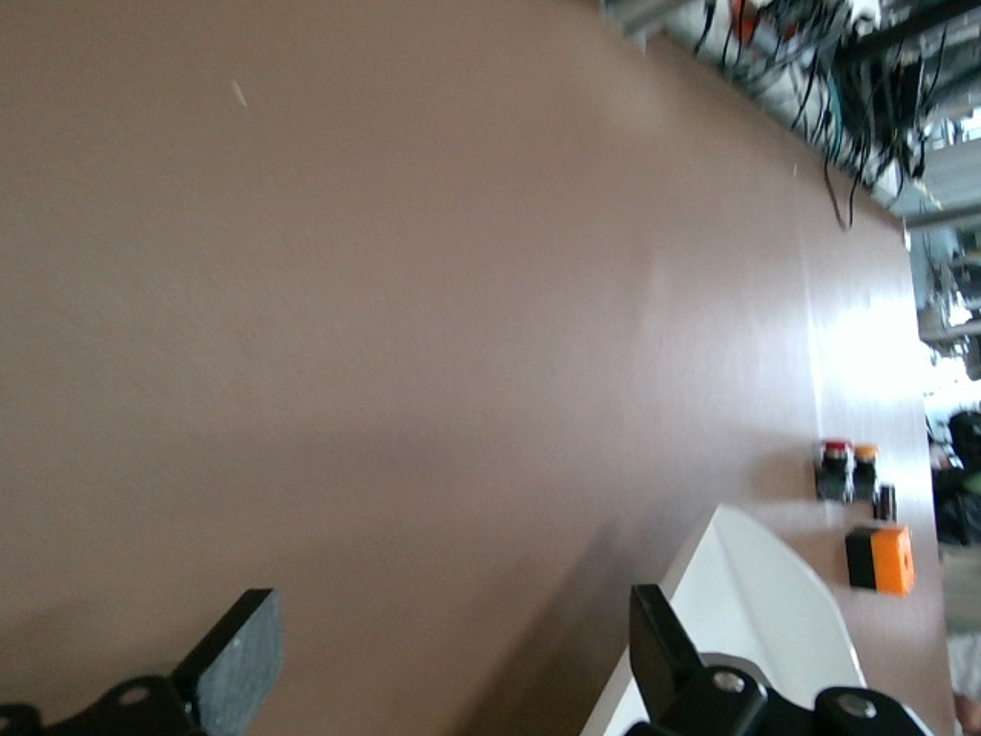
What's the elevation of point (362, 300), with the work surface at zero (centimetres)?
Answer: 0.0
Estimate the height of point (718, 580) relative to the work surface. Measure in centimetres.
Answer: 7.0
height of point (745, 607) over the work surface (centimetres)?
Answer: 7.5
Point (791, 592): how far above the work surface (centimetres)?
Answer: 9.7
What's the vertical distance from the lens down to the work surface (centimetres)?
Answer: 24.9
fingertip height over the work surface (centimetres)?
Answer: 12.3
